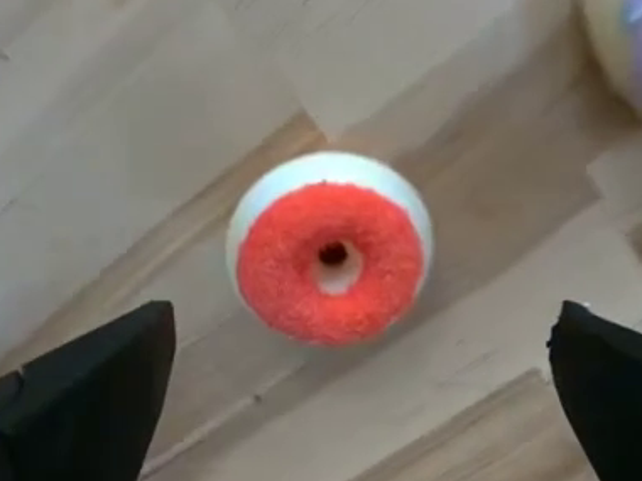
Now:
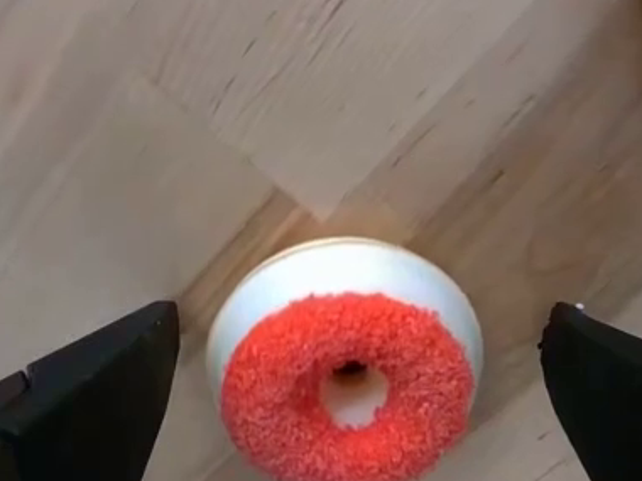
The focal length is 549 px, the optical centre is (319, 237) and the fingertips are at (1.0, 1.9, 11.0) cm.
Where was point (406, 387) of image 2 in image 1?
[376, 262]
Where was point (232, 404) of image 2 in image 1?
[248, 257]
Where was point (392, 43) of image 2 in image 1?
[407, 20]
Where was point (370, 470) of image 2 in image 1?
[339, 323]
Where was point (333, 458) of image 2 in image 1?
[315, 310]
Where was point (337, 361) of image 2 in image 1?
[332, 234]
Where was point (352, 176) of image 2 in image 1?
[360, 112]
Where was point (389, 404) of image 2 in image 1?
[361, 275]
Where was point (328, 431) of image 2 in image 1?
[314, 291]
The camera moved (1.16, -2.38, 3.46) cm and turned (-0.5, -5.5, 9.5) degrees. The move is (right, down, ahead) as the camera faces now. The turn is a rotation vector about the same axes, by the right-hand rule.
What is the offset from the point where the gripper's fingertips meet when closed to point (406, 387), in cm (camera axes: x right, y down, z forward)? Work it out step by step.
Same point in image 1: (376, 262)
Lens distortion: small
Without the rotation = (376, 262) rotated by (0.5, 5.5, -9.5) degrees = (433, 243)
Shift in y = 243 - 387 = -144 px
Pixels from centre = 243 - 237 = 6 px
Depth = (focal length · move down - pixels from centre · move ahead) / shift = (549 · (-2.38) - 6 · 3.46) / (-144) = (-1306.62 - 20.76) / (-144) = -1327.38 / (-144) = 9.2 cm
Right of the camera = (x - centre x) · depth / focal length = (406 - 319) · 9.2 / 549 = 1.5 cm
Down from the camera = (y - centre y) · depth / focal length = (387 - 237) · 9.2 / 549 = 2.5 cm
Offset = (right, down, depth) - fingertips = (1.5, 2.5, 9.2) - (1.0, 1.9, 11.0) = (0.5, 0.6, -1.8) cm
Would the fingertips close on that exact spot? yes
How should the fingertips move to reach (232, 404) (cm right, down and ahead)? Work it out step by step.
Same point in image 1: (248, 257)
Lens distortion: small
Without the rotation = (248, 257) rotated by (0.5, 5.5, -9.5) degrees = (305, 259)
Shift in y = 259 - 404 = -145 px
Pixels from centre = 259 - 237 = 22 px
Depth = (focal length · move down - pixels from centre · move ahead) / shift = (549 · (-2.38) - 22 · 3.46) / (-145) = (-1306.62 - 76.12) / (-145) = -1382.74 / (-145) = 9.5 cm
Right of the camera = (x - centre x) · depth / focal length = (232 - 319) · 9.5 / 549 = -1.5 cm
Down from the camera = (y - centre y) · depth / focal length = (404 - 237) · 9.5 / 549 = 2.9 cm
Offset = (right, down, depth) - fingertips = (-1.5, 2.9, 9.5) - (1.0, 1.9, 11.0) = (-2.5, 1.0, -1.5) cm
Would the fingertips close on that exact spot? maybe
